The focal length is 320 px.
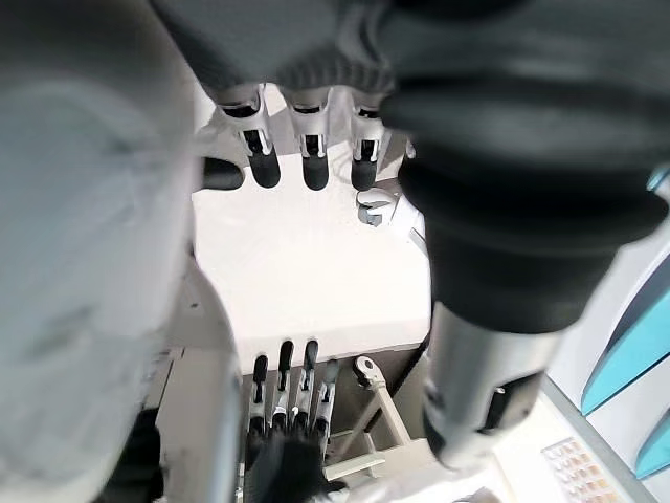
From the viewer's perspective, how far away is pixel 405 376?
165.7 cm

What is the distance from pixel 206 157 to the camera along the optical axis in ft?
2.25

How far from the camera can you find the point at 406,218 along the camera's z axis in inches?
29.75
